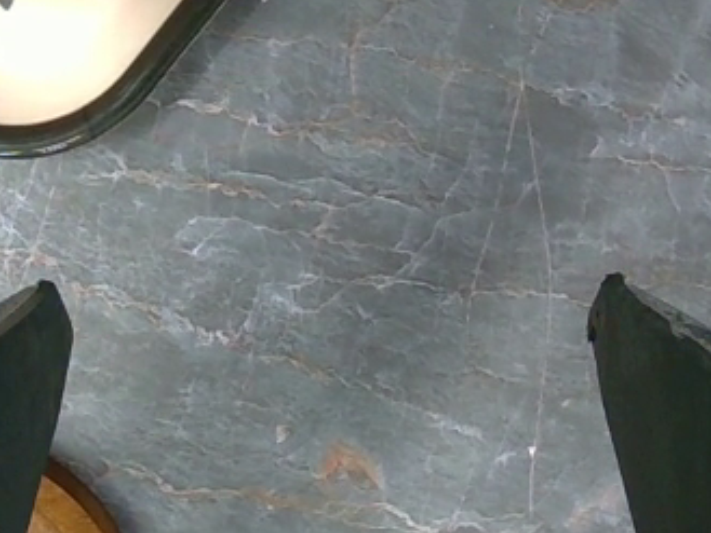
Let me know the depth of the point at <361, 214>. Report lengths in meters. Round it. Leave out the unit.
0.26
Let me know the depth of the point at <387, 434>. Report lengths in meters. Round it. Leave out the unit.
0.27
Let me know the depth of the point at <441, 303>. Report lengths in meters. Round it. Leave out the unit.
0.27
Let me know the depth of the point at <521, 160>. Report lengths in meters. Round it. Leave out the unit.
0.26
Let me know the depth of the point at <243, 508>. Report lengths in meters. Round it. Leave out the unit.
0.28
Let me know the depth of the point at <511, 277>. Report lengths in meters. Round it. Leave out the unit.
0.27
